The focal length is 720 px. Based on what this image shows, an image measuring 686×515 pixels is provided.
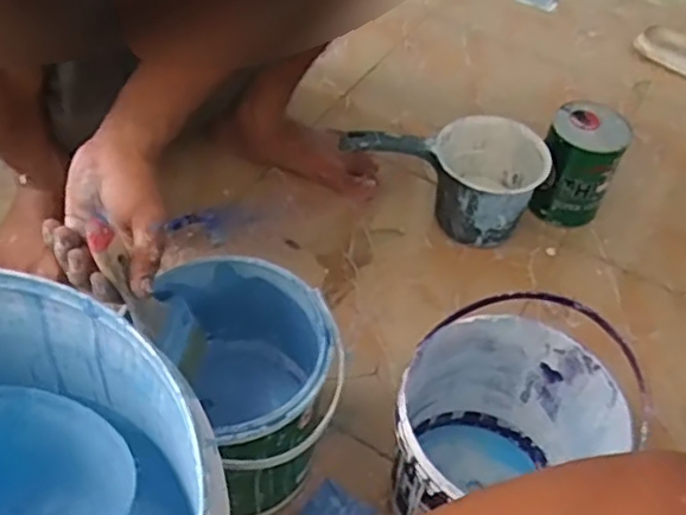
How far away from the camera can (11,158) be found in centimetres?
79.6

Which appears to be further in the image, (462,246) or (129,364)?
(462,246)

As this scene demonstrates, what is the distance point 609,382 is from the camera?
608 millimetres

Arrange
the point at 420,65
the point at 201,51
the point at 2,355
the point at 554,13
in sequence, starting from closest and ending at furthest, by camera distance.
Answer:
the point at 2,355
the point at 201,51
the point at 420,65
the point at 554,13

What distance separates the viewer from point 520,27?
4.438 ft

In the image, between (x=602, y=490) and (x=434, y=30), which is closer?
(x=602, y=490)

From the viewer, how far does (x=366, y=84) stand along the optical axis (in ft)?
4.008

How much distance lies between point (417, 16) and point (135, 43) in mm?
738

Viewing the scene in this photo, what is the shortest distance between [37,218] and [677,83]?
3.386ft

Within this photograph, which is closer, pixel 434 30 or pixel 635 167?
pixel 635 167

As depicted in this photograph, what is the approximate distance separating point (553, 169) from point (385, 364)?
34.6 centimetres

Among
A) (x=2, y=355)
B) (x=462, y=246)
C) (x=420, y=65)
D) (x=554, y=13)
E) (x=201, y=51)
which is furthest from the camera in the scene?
(x=554, y=13)

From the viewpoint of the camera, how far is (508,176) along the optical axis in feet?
3.176

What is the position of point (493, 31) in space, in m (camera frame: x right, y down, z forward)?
(0.284, -0.428, 1.360)

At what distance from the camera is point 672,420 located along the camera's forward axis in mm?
799

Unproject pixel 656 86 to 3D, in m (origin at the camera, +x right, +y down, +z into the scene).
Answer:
(0.531, -0.290, 1.215)

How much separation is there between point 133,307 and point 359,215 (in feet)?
1.453

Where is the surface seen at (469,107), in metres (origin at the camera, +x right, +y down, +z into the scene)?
(0.202, -0.239, 1.147)

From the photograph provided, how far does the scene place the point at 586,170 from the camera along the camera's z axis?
918 mm

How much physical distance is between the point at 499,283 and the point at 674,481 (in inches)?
24.95

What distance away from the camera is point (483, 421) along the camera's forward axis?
758 mm

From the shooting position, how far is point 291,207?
0.977m

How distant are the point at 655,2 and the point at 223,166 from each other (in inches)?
36.31
